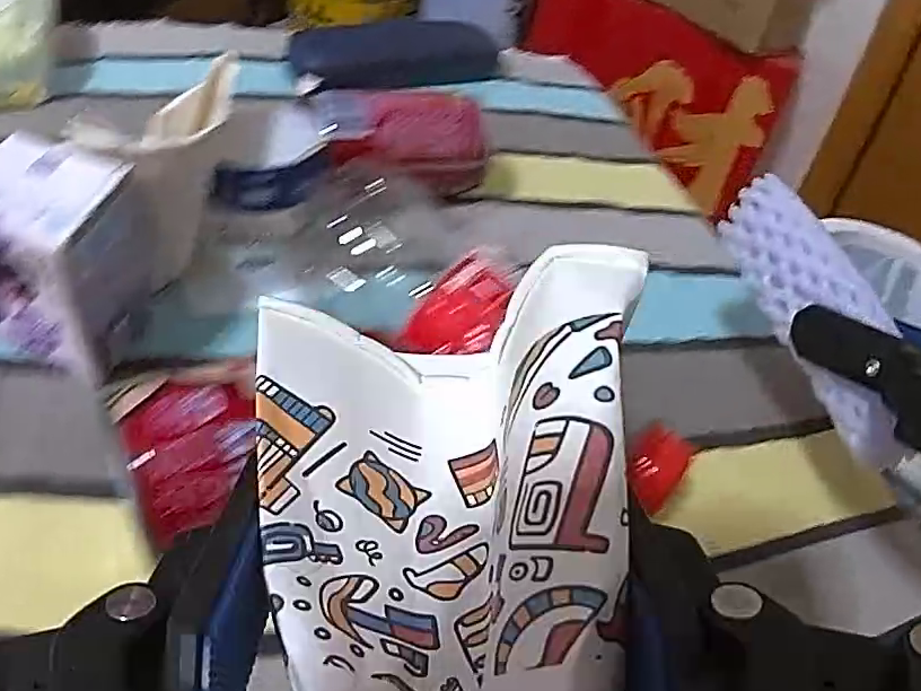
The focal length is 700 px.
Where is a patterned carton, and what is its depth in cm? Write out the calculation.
Location: (446, 503)
Edges: (259, 485), (625, 500)
Size in pixels = √((625 - 259)² + (500 - 485)²) = 366 px
Real size ≈ 5.2 cm
Distance from the camera = focal length × real size / size in pixels = 700 × 5.2 / 366 = 9.9 cm
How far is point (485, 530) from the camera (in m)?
0.093
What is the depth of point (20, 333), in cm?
20.4
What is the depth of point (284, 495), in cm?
9.3
